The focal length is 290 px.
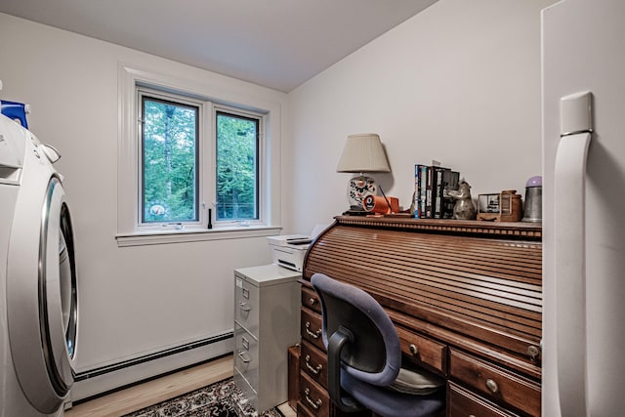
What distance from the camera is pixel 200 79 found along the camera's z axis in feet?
7.99

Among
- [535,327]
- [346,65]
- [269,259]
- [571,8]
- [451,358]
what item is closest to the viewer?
[571,8]

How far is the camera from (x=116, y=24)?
184cm

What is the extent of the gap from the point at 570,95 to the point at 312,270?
4.51 feet

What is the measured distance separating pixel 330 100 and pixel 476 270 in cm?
185

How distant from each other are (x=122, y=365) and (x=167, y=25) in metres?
2.36

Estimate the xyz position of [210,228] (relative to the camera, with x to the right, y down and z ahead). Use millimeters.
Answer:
(-921, 176, 2588)

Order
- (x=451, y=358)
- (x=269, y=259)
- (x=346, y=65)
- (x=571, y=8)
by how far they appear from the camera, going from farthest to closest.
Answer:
(x=269, y=259) → (x=346, y=65) → (x=451, y=358) → (x=571, y=8)

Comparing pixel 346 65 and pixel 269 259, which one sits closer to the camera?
pixel 346 65

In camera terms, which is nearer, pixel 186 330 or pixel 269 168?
pixel 186 330

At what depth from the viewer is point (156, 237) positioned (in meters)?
2.24

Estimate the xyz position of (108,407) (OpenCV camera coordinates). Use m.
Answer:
(-1.34, 1.31, 1.88)

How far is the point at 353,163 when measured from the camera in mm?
1845

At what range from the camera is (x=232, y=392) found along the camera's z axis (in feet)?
6.67

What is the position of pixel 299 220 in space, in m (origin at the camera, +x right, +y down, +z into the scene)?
(-0.13, 0.11, 2.80)

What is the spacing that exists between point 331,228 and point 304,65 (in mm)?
1444

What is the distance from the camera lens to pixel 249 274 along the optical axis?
2.00 metres

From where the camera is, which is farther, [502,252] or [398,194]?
[398,194]

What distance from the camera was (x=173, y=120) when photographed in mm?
2479

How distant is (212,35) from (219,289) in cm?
199

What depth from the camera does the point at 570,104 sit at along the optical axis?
18.8 inches

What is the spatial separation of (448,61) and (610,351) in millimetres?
1557

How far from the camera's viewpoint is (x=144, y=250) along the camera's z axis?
2203mm
